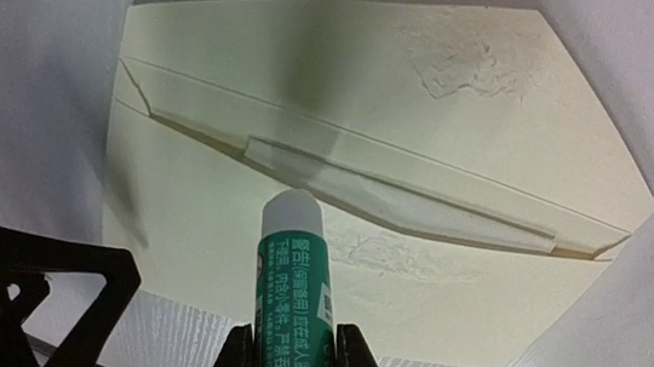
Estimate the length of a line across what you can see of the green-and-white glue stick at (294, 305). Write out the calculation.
Physical size ≈ 1.9 cm
Edges: (254, 305), (332, 305)
Size in pixels = 332 − 254 = 78 px
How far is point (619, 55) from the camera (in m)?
0.112
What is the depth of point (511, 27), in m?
0.113
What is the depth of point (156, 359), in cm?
21.4
